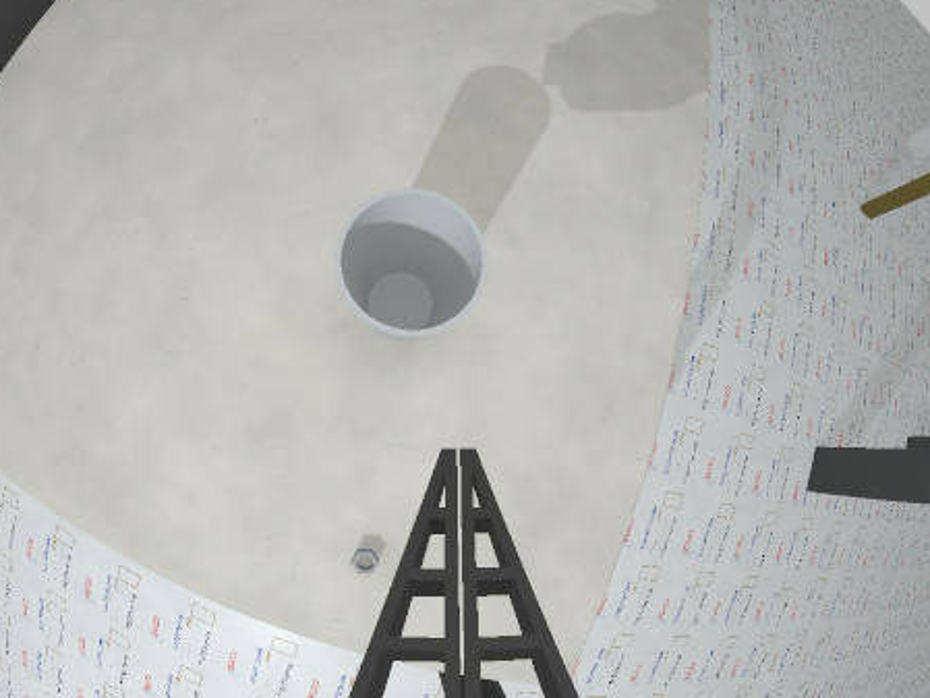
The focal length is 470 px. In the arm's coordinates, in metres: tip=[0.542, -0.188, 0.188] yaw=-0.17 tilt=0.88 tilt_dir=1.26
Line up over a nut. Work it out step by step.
Nut: pixel (365, 568)
Spot straight below the gripper: (413, 421)
Gap right in the picture ≈ -0.034 m
Gap up in the picture ≈ -0.101 m
Picture right, in the arm's axes = (cos(yaw), sin(yaw)) = (cos(-0.17), sin(-0.17)) = (0.986, -0.169)
Picture up, in the arm's axes = (-sin(yaw), cos(yaw)) = (0.169, 0.986)
Move = gap right × picture right + gap up × picture up = -0.034 × (0.986, -0.169) + (-0.101) × (0.169, 0.986) = (-0.051, -0.094) m
Target = tip + move = (0.542, -0.188) + (-0.051, -0.094) = (0.491, -0.282) m
Distance to move = √((-0.051)² + (-0.094)²) = 0.107 m
Lined up before the move (within 0.02 m)? 0.107 ≥ 0.02, so no
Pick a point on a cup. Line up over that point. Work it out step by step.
Cup: pixel (411, 264)
Spot straight below the gripper: (413, 421)
Gap right in the picture ≈ -0.003 m
Gap up in the picture ≈ 0.102 m
Picture right, in the arm's axes = (cos(yaw), sin(yaw)) = (cos(-0.17), sin(-0.17)) = (0.986, -0.169)
Picture up, in the arm's axes = (-sin(yaw), cos(yaw)) = (0.169, 0.986)
Move = gap right × picture right + gap up × picture up = -0.003 × (0.986, -0.169) + 0.102 × (0.169, 0.986) = (0.014, 0.101) m
Target = tip + move = (0.542, -0.188) + (0.014, 0.101) = (0.556, -0.087) m
Distance to move = √(0.014² + 0.101²) = 0.102 m
Lined up before the move (within 0.02 m)? 0.102 ≥ 0.02, so no
